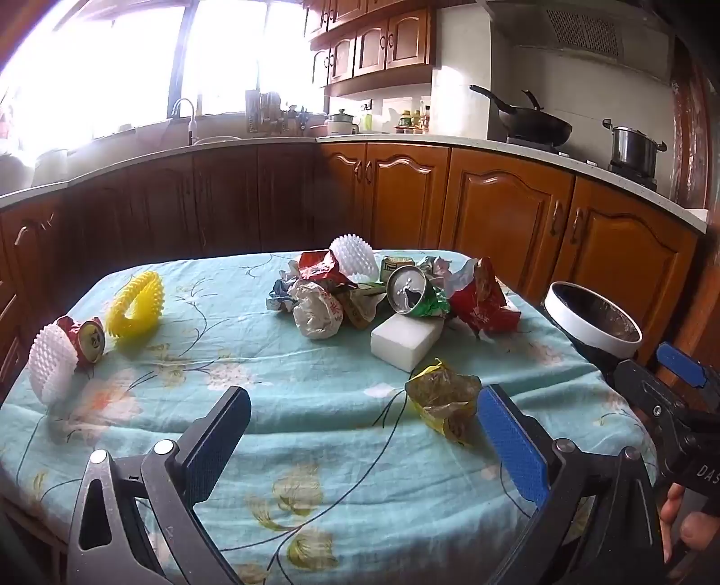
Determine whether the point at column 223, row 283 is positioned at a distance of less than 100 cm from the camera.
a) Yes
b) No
a
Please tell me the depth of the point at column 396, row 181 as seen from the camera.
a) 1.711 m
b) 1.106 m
b
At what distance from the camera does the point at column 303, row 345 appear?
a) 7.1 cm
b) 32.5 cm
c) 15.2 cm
b
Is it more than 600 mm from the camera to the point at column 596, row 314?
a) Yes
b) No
b
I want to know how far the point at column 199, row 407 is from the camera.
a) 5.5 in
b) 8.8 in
b
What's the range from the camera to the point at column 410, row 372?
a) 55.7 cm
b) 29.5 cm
b
